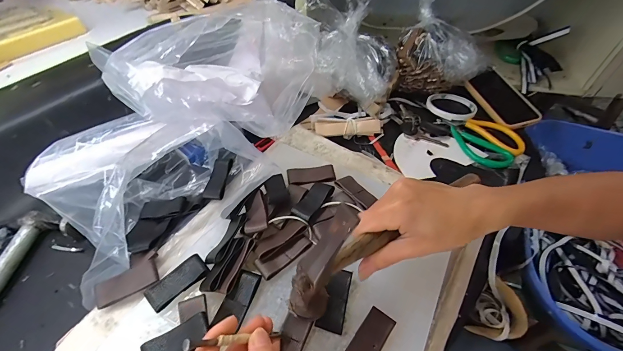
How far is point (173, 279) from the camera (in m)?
0.306
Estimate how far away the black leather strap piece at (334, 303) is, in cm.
30.1
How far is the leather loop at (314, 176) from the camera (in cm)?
39.9
